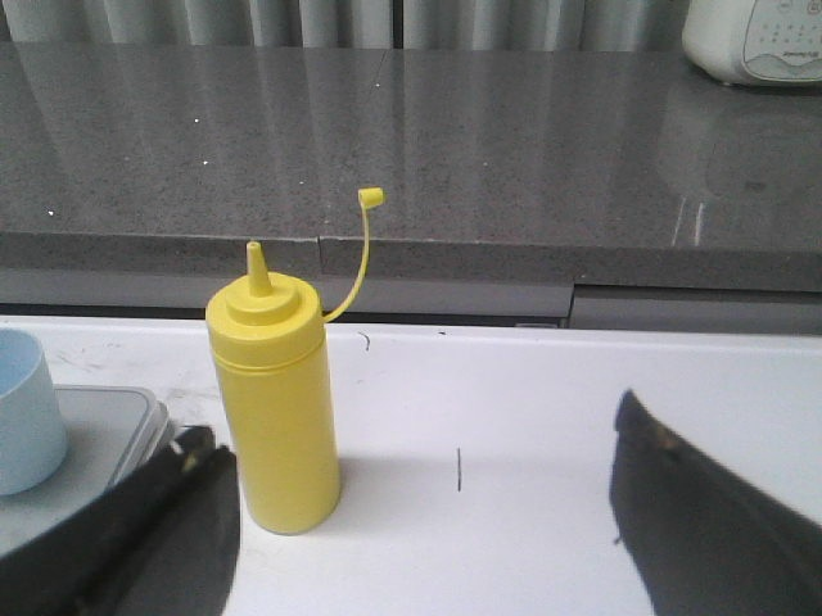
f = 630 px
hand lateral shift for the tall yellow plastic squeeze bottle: left 7.8 centimetres
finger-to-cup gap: 34.3 centimetres
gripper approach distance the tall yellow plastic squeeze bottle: 19.9 centimetres
